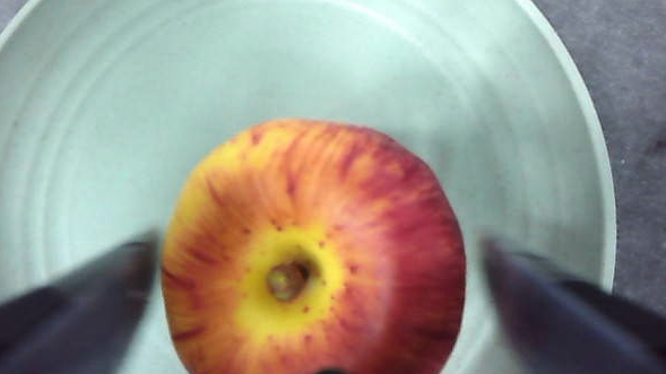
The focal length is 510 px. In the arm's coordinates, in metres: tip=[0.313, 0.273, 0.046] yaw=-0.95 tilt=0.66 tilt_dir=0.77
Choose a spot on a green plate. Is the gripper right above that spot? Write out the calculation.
Green plate: at (236, 10)
Where the gripper would land: (322, 240)
Error right in the picture ≈ -0.036 m
Error up in the picture ≈ 0.086 m
Picture right, in the arm's axes = (cos(yaw), sin(yaw)) = (cos(-0.95), sin(-0.95)) = (0.582, -0.813)
Picture up, in the arm's axes = (-sin(yaw), cos(yaw)) = (0.813, 0.582)
Move = error right × picture right + error up × picture up = -0.036 × (0.582, -0.813) + 0.086 × (0.813, 0.582) = (0.049, 0.079) m
New position = tip + move = (0.313, 0.273) + (0.049, 0.079) = (0.362, 0.352) m
Length of the move = √(0.049² + 0.079²) = 0.093 m
Lined up (within 0.02 m)? 0.093 ≥ 0.02, so no
